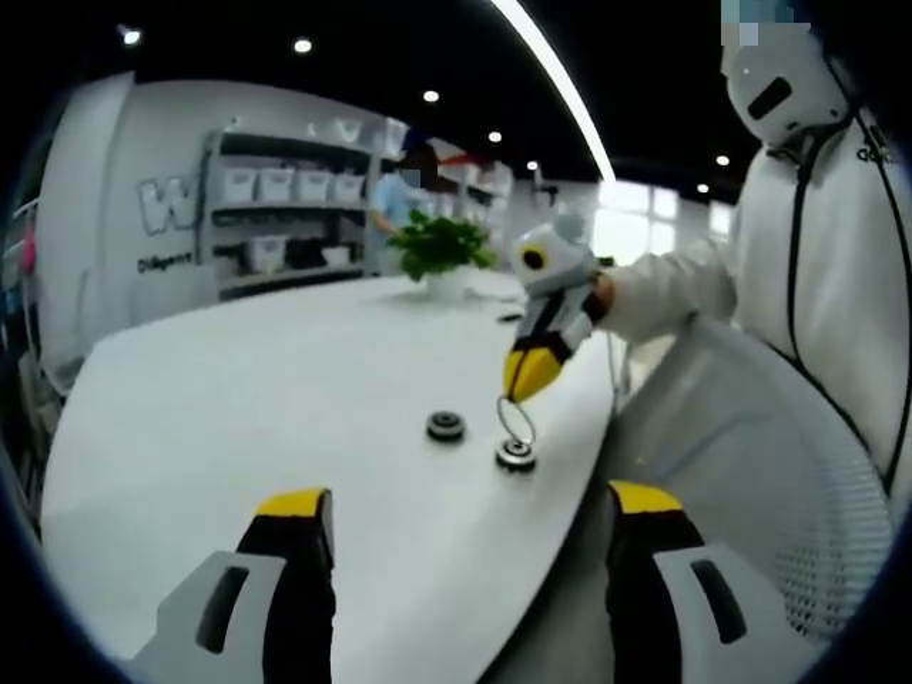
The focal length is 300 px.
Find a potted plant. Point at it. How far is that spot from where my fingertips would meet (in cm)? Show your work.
Where the fingertips would meet: pixel (471, 491), depth ≈ 11.6 cm
Potted plant: pixel (438, 245), depth ≈ 90.6 cm
Forward = object depth − fingertip depth = 90.6 − 11.6 = 79.0 cm
Right of the fingertips ≈ -8.2 cm
Down from the fingertips ≈ -38.5 cm
Straight-line distance = √(forward² + right² + down²) = √(79.0² + (-8.2)² + (-38.5)²) = 88.3 cm
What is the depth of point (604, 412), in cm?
40.0
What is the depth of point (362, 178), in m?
2.193
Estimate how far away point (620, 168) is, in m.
4.082
